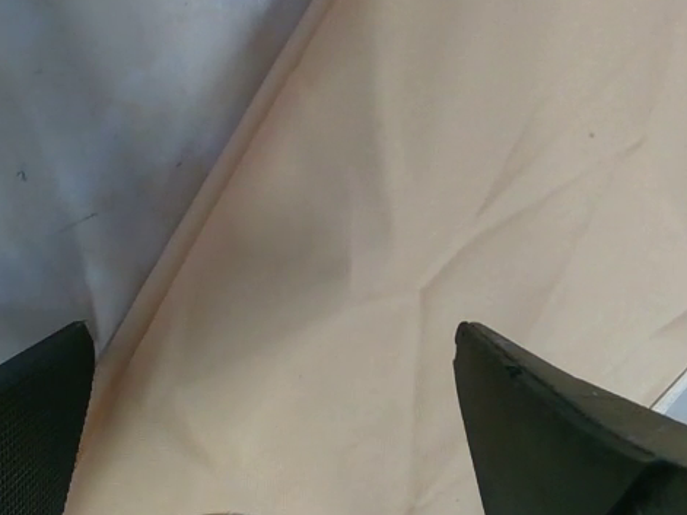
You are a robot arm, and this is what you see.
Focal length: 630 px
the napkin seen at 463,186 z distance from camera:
18.5 cm
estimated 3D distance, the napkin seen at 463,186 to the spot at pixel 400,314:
4.2 cm
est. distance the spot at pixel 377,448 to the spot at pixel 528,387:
12.0 cm
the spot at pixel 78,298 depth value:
14.3 cm
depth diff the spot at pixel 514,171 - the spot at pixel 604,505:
10.6 cm
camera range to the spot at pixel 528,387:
10.8 cm
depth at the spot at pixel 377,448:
21.8 cm
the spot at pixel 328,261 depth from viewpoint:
17.3 cm
